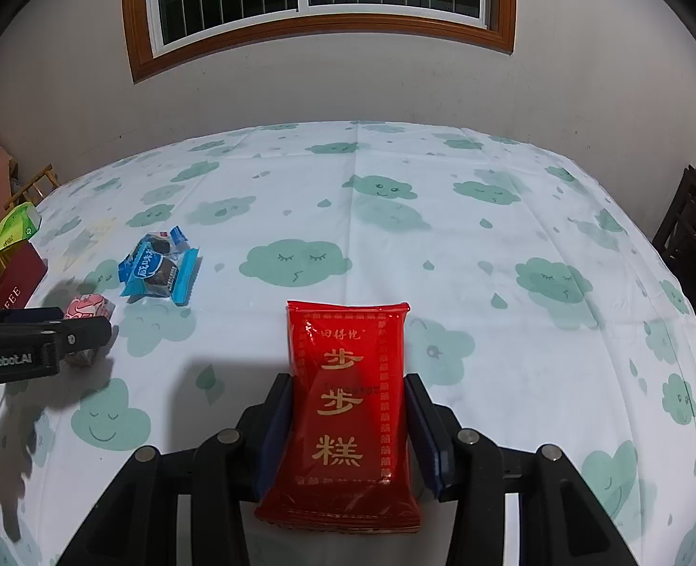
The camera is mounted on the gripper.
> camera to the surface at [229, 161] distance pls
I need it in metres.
0.324 m or so.
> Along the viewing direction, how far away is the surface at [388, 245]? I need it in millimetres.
194 mm from the camera.
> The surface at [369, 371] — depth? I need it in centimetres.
11.2 cm from the camera.
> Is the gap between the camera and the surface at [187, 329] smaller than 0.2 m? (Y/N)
Y.
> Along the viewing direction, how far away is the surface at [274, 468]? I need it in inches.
Approximately 2.9 in.
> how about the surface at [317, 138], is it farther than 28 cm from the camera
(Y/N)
Y.
